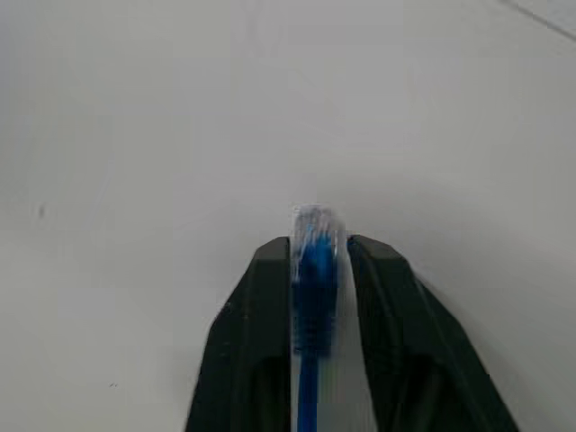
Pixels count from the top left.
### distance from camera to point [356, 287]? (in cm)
8.6 cm.

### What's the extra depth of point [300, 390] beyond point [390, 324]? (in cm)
2.7 cm.

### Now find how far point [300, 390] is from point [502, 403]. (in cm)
4.8 cm.

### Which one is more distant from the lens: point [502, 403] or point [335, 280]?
Point [335, 280].

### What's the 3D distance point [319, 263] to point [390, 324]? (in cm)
3.4 cm.

